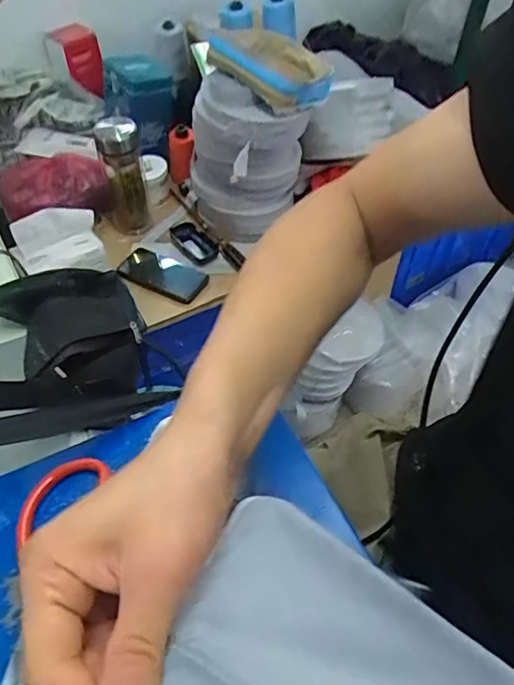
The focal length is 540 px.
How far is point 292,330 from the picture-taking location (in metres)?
0.33

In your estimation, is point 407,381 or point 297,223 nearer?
point 297,223

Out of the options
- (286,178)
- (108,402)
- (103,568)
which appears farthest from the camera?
(286,178)

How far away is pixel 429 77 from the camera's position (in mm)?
1434

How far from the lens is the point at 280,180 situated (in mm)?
1023

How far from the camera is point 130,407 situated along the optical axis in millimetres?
449

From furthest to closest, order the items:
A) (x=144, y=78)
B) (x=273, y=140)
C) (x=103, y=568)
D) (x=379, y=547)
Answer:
(x=144, y=78)
(x=273, y=140)
(x=379, y=547)
(x=103, y=568)

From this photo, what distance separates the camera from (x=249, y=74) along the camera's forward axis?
1042 millimetres

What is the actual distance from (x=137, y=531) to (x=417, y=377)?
1120 mm

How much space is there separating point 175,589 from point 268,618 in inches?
1.96

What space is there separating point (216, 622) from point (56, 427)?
0.728 feet

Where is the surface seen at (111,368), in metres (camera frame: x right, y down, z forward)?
(-0.140, 0.025, 0.516)

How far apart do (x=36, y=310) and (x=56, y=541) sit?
0.36 m

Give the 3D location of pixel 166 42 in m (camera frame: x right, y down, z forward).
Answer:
(-0.231, -0.766, 1.373)

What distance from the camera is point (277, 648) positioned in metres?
0.24

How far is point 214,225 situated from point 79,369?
0.65 meters

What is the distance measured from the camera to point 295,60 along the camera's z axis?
3.860 ft

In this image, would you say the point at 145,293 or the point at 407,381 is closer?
the point at 145,293

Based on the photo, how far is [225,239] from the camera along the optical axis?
1040 millimetres

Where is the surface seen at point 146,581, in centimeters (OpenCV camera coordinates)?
(-4.6, 9.9, 22.2)

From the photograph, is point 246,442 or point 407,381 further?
point 407,381

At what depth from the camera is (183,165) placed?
1.20 metres

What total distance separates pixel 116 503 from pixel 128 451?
0.20 metres
